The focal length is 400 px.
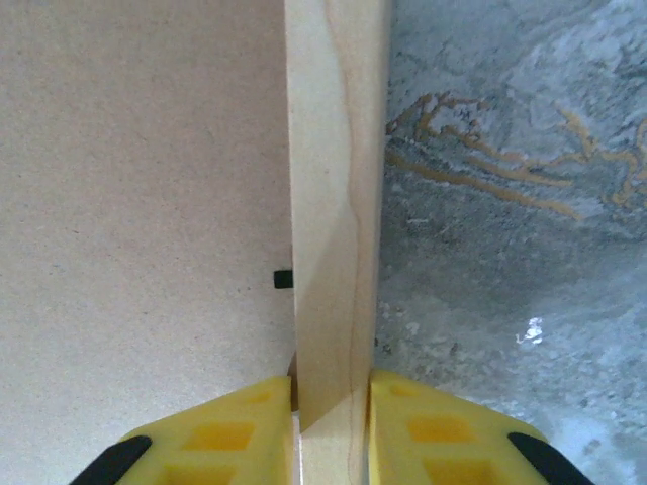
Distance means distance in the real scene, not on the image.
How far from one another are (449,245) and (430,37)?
4.0 cm

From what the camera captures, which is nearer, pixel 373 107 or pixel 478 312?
pixel 373 107

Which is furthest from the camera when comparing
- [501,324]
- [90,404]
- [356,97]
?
[90,404]

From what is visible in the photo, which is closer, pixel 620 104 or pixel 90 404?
pixel 620 104

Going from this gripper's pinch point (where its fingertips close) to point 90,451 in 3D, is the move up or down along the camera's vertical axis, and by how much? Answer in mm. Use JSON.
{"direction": "down", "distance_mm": 32}

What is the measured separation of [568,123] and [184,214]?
3.16 inches

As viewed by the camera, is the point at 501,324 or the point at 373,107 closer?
the point at 373,107

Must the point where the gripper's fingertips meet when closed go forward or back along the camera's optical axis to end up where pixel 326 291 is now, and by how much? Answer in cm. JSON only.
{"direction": "back", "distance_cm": 1.8}

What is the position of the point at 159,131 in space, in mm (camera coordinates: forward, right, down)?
(86, -36, -24)

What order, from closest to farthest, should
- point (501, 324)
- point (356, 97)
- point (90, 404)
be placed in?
point (356, 97)
point (501, 324)
point (90, 404)

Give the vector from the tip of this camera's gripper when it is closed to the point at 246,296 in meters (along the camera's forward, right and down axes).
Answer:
(0.002, -0.020, -0.022)

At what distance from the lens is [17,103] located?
0.292 feet

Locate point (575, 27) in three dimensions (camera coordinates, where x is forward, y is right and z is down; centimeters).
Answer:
(6.4, 4.1, -3.6)

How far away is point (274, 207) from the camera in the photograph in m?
0.086

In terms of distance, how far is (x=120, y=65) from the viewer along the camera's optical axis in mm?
82

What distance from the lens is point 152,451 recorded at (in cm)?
6.0

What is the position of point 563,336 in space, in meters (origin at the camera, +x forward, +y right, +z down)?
(0.084, 0.051, 0.020)

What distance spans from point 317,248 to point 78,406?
103 mm

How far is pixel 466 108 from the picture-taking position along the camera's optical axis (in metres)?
0.072

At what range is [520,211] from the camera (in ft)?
0.252

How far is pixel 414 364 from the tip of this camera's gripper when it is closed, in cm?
2.2

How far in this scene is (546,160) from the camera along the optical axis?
0.072 m

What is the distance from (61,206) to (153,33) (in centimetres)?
4.8

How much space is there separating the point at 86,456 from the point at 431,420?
11.9cm

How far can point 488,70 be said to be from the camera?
0.069 meters

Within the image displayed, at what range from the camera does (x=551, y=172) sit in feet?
0.240
